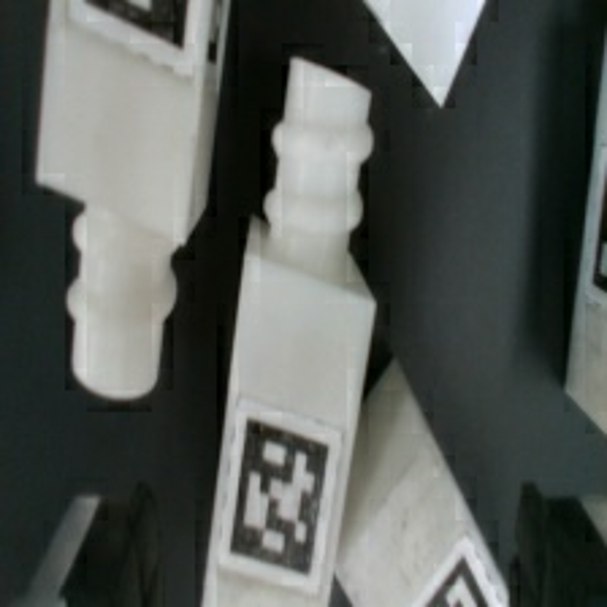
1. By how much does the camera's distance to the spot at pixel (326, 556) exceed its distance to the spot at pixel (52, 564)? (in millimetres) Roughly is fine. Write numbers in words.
thirty-seven millimetres
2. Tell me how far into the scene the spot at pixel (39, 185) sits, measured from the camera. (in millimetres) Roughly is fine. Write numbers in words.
one hundred seventeen millimetres
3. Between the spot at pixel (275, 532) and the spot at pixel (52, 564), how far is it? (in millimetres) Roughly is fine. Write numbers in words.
forty-nine millimetres
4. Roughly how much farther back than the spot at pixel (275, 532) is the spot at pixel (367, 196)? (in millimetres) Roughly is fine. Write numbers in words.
twenty-one millimetres
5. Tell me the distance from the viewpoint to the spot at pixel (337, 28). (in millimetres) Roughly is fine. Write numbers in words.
one hundred eighteen millimetres
